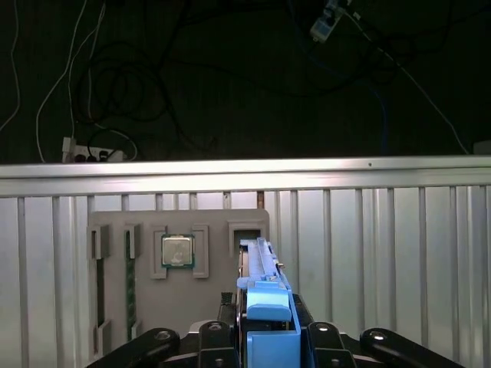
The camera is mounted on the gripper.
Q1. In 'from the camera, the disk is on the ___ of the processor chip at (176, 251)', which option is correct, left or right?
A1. Right.

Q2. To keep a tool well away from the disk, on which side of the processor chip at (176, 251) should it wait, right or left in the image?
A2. Left.

